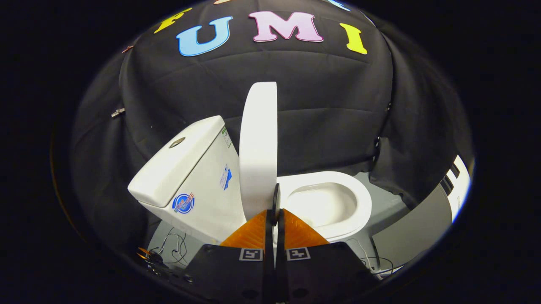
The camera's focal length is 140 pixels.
Q: Determine whether the grey floor at (x=380, y=207) is located at a distance greater than 50 centimetres from the camera.
A: yep
Q: So how far is the open bowl at (x=321, y=205) from pixel (x=334, y=134)? Roughly is fine.
A: approximately 52 centimetres
Q: Along the viewing direction, how far away is the cistern at (x=190, y=169)? Roughly is fine.
A: approximately 24 centimetres
Q: Give the 3D distance separating the grey floor at (x=380, y=207) and pixel (x=210, y=109). Roughly is fine.
A: approximately 138 centimetres
Q: Range to the open bowl at (x=321, y=205)? Roughly is fine.
A: approximately 61 centimetres
